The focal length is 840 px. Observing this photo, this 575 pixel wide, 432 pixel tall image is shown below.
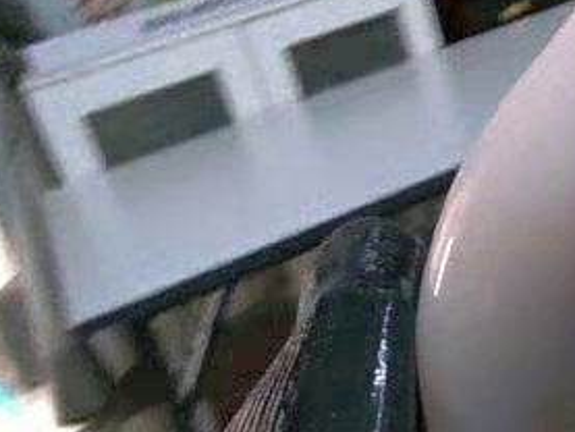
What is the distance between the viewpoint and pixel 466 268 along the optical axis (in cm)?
6.4

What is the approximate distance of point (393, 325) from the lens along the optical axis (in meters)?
0.068

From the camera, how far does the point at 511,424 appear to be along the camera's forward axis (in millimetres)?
64

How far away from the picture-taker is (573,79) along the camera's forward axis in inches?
2.34

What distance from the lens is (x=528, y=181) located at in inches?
2.37

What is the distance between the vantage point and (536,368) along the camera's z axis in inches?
2.42

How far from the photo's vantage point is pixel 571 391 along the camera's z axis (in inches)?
2.42

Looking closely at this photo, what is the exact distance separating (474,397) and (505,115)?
0.022m

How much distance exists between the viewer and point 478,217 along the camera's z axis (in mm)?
64

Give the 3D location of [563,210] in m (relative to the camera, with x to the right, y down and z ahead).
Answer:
(0.020, 0.000, 0.058)

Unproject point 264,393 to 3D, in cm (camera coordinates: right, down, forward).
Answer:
(-0.2, 1.4, 6.9)

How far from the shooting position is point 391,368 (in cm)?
6.5

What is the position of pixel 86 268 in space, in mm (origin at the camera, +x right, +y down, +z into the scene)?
(-216, 57, 972)
